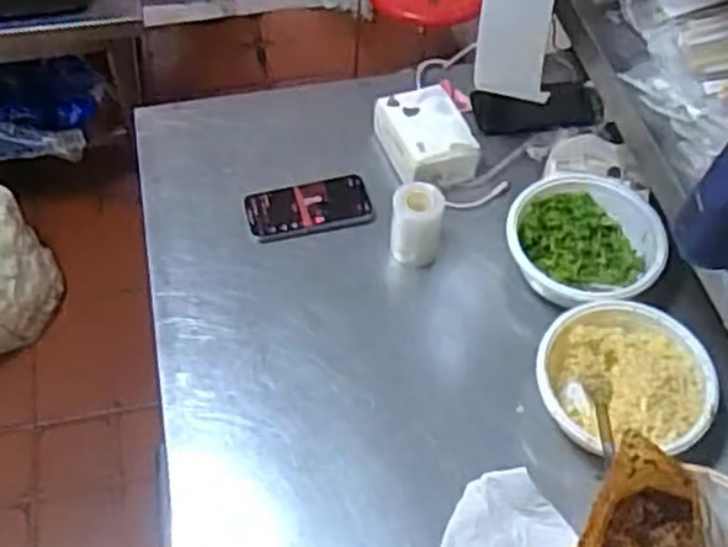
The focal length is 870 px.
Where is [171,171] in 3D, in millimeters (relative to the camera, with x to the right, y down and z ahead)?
(-242, -128, 1099)

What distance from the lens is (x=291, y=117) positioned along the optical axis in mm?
1138

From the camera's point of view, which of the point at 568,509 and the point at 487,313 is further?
the point at 487,313

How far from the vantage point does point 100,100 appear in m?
1.949

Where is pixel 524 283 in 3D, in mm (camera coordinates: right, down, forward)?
(178, 12, 961)

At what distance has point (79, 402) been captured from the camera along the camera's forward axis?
1823 mm

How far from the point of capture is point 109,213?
2.057m

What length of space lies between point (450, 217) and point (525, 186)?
0.320 feet

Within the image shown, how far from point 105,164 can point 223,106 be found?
1002mm

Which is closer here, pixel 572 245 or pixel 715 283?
pixel 715 283

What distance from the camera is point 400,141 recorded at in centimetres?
107.3

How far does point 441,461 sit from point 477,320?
0.574 ft

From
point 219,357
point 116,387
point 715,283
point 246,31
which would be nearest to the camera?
point 715,283

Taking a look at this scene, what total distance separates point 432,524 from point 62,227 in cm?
150.9

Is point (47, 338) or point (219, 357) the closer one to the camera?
point (219, 357)

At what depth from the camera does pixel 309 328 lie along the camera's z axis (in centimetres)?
95.4

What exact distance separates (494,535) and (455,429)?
12.1 centimetres

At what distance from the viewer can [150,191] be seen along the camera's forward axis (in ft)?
3.560

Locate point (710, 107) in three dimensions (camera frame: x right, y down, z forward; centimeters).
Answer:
(32.0, -15.3, 79.9)

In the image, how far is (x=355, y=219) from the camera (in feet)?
3.365

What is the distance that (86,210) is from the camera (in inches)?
81.10

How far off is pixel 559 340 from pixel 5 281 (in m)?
1.270

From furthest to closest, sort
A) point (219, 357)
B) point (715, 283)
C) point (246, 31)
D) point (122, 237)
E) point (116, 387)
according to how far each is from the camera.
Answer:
point (246, 31), point (122, 237), point (116, 387), point (219, 357), point (715, 283)
